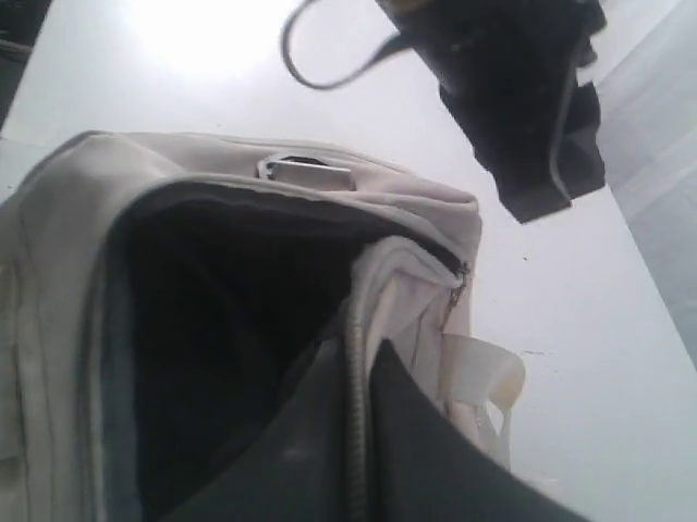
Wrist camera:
Depth reading at the spot at pixel (x=608, y=483)? I need it in centimetres.
=> 51.4 cm
Calculate the distance from the spot at pixel (x=63, y=22) to the spot at pixel (x=100, y=19). I need it in centimetres.
=> 3.7 cm
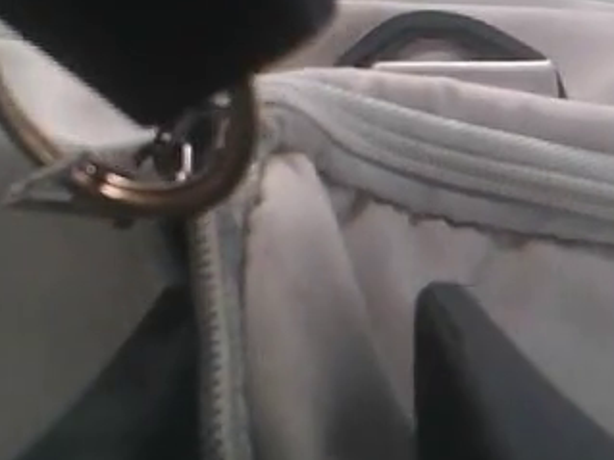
Depth reading at the grey zipper near (x=216, y=341)? I need it in centimetres.
=> 10.4 cm
Calculate the distance from the grey zipper near (x=216, y=341) to the spot at pixel (x=434, y=330). I need it in centimetres.
=> 2.4 cm
